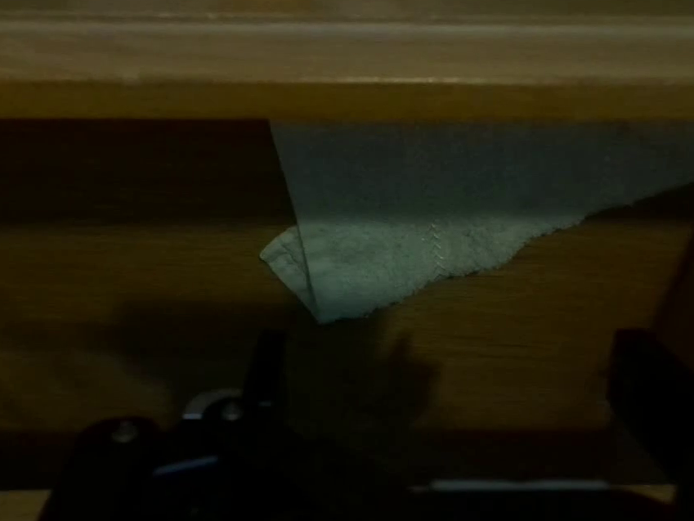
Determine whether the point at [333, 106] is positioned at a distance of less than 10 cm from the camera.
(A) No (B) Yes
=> A
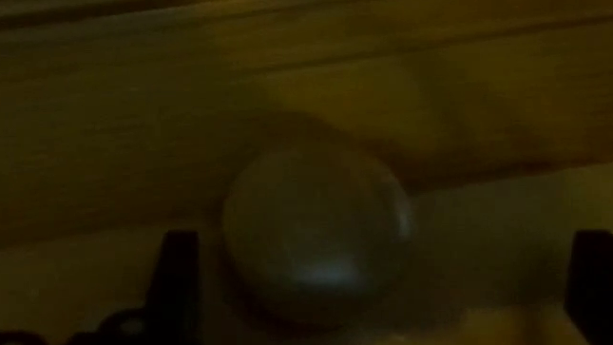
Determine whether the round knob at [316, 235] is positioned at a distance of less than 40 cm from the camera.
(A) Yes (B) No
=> A
